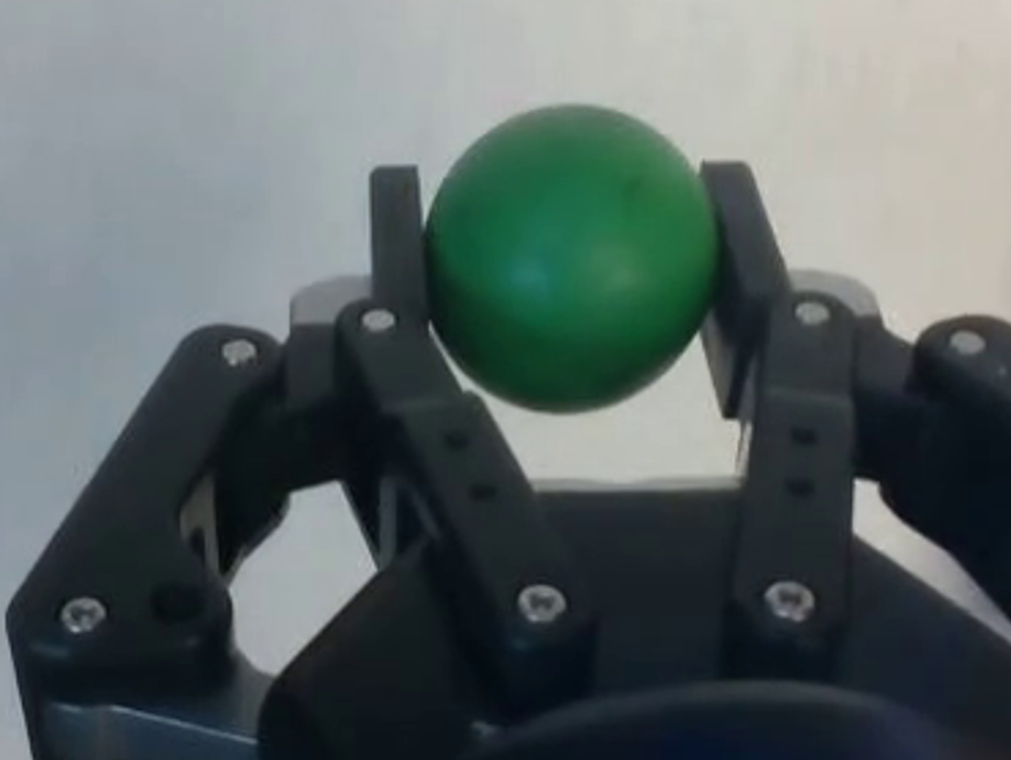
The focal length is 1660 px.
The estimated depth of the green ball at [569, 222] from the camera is 19 cm.
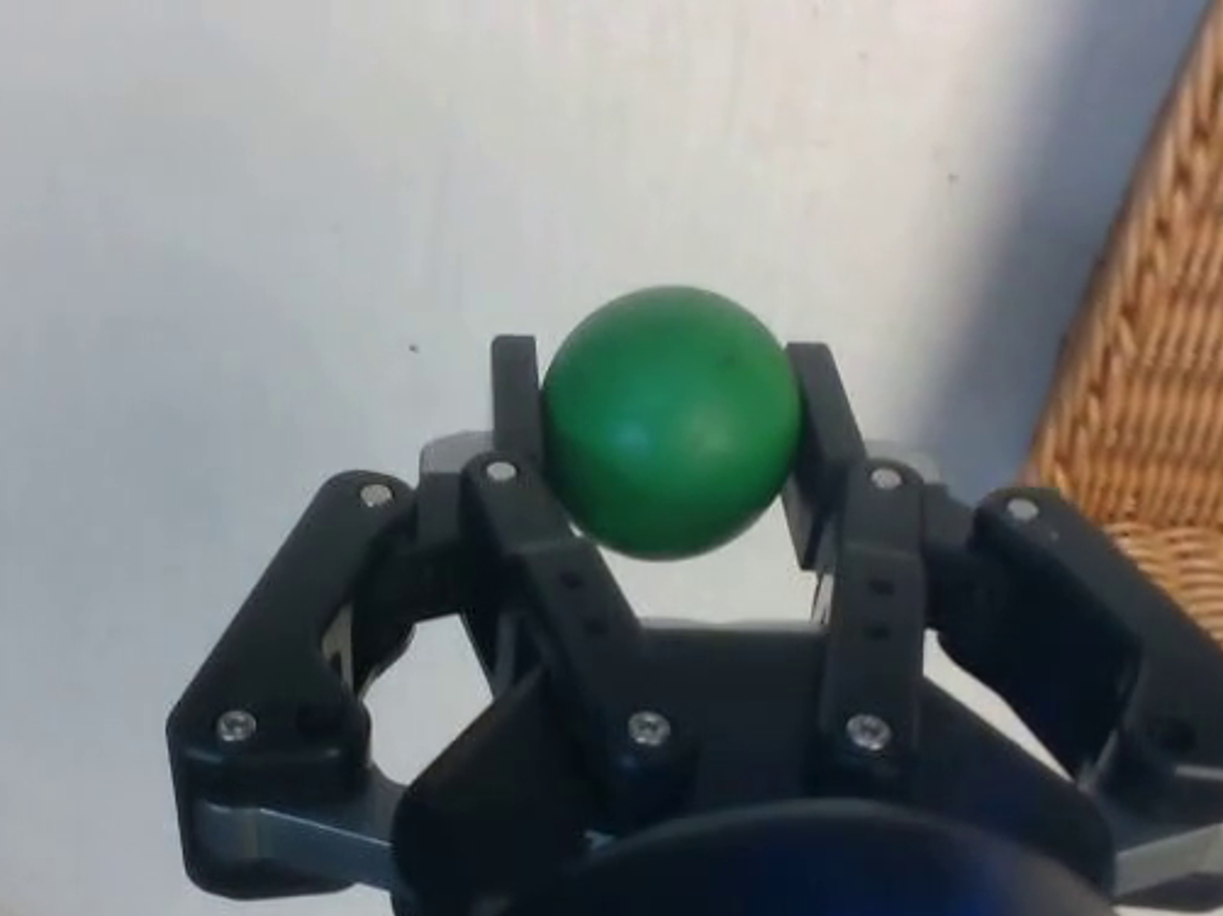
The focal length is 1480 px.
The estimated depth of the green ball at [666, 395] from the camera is 19 cm.
